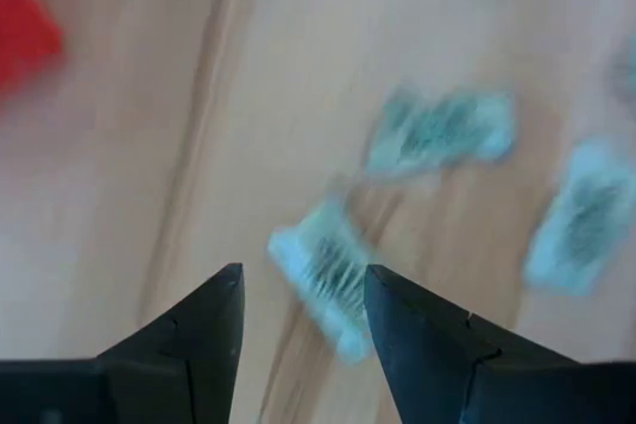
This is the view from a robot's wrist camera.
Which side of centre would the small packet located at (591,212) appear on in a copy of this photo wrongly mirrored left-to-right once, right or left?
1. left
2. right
1. left

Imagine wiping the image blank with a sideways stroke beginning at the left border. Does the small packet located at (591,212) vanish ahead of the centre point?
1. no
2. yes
1. no

